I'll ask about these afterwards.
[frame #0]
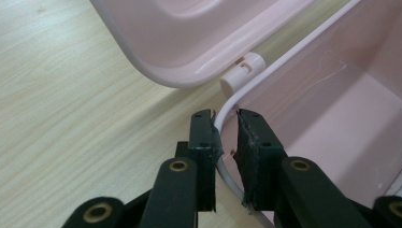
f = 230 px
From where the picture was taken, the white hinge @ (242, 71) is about 0.114 m away.
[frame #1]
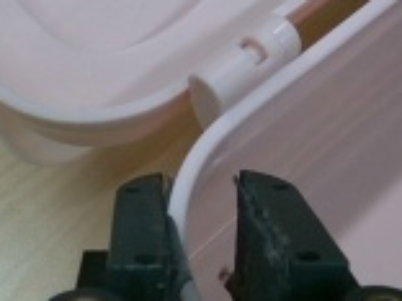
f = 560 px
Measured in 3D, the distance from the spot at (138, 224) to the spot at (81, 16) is 0.161 m.
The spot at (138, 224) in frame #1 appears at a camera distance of 0.088 m.
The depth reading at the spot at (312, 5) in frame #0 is 0.279 m.
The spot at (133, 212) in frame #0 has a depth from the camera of 0.064 m.
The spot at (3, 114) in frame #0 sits 0.219 m from the camera.
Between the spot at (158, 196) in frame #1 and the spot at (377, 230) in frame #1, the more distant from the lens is the spot at (377, 230) in frame #1.
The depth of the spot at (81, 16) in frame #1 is 0.229 m.
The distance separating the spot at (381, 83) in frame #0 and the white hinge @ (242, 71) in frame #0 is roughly 0.200 m.
